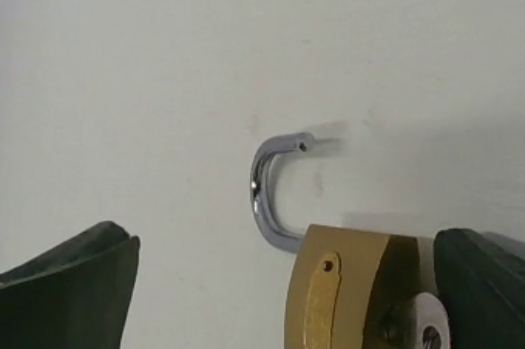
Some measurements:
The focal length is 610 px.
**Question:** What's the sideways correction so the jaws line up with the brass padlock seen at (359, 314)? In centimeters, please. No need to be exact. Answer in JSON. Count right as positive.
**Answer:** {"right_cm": 2}

